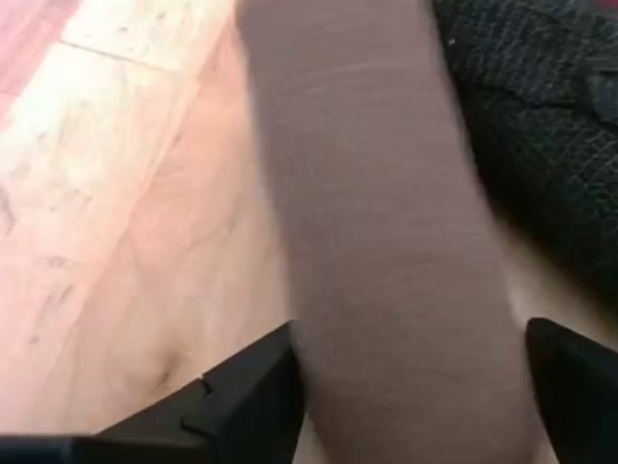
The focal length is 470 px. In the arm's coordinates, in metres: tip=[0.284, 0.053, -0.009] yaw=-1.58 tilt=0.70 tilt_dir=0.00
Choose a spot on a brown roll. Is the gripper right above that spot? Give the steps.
Brown roll: at (338, 329)
Spot straight below the gripper: (415, 336)
Offset right in the picture ~ -0.017 m
Offset up in the picture ~ -0.002 m
Picture right, in the arm's axes = (cos(yaw), sin(yaw)) = (cos(-1.58), sin(-1.58)) = (-0.009, -1.000)
Picture up, in the arm's axes = (-sin(yaw), cos(yaw)) = (1.000, -0.009)
Move = offset right * picture right + offset up * picture up = -0.017 * (-0.009, -1.000) + (-0.002) * (1.000, -0.009) = (-0.002, 0.017) m
Goal = tip + move = (0.284, 0.053) + (-0.002, 0.017) = (0.282, 0.070) m
Length of the move = sqrt((-0.002)**2 + 0.017**2) = 0.017 m
Lined up (within 0.02 m)? 0.017 < 0.02, so yes
